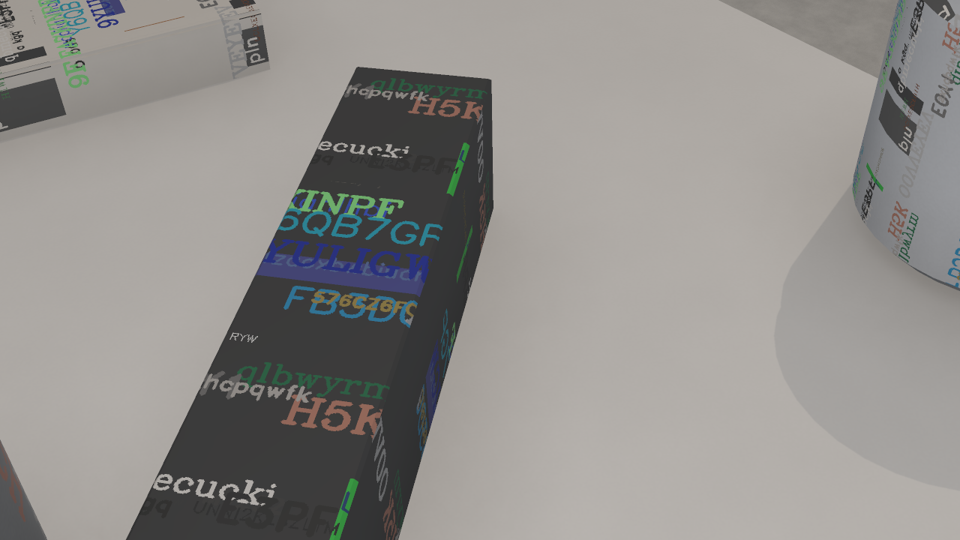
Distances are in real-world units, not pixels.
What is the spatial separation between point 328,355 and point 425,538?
0.05 meters

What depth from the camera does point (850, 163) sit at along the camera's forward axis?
0.36m

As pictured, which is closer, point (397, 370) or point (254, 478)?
point (254, 478)

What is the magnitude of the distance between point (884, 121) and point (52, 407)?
229 mm

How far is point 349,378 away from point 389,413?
11 millimetres

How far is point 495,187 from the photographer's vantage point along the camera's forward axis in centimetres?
35.4

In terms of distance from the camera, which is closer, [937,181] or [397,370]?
[397,370]

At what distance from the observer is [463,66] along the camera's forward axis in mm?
404

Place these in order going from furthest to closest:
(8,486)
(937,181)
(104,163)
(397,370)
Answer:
(104,163) → (937,181) → (397,370) → (8,486)

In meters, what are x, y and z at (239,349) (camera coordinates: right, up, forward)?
(-0.050, -0.016, 0.242)

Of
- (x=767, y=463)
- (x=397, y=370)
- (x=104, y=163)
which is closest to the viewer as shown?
(x=397, y=370)

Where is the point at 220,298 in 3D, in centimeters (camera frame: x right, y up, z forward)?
(-7.2, -0.8, 32.1)

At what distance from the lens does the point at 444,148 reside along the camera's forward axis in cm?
29.1

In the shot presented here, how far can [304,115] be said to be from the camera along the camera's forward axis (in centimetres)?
38.4

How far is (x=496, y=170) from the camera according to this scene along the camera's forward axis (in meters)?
0.36

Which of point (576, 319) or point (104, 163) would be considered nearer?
point (576, 319)

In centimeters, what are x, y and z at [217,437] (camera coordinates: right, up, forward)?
(-5.1, -3.2, 22.5)

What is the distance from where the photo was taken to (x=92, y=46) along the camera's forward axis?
37.5cm

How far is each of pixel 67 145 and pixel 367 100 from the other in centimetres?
12.3

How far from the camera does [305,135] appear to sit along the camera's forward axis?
0.38 meters

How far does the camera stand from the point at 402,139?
11.58 inches

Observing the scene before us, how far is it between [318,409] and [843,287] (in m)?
0.16

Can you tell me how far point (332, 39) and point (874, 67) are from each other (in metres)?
1.64
